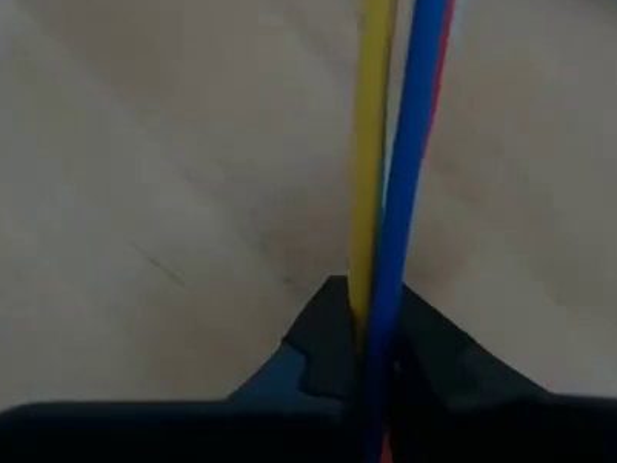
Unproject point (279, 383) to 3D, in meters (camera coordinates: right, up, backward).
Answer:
(-0.004, -0.019, -0.064)

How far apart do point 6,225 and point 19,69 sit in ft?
0.130

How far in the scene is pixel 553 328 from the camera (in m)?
0.114

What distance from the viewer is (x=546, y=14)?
113mm

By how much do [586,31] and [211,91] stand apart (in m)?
0.088

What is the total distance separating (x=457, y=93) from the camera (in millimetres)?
115

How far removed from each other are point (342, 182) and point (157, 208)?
1.79 inches

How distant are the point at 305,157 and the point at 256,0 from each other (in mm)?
40

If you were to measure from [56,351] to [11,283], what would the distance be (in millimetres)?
21

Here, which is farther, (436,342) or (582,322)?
(582,322)

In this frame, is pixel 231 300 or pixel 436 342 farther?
pixel 231 300

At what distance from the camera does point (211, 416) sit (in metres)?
0.036

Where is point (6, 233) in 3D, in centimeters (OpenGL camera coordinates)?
(-7.7, 0.0, -12.7)

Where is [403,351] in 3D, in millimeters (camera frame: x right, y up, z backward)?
(14, -18, -76)

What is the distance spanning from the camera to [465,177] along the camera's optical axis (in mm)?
115

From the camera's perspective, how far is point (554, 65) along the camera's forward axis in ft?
0.371

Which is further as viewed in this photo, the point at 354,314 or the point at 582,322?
the point at 582,322

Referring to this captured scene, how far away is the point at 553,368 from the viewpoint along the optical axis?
0.114 meters

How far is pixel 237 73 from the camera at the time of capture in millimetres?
120

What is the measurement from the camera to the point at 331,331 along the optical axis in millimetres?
79
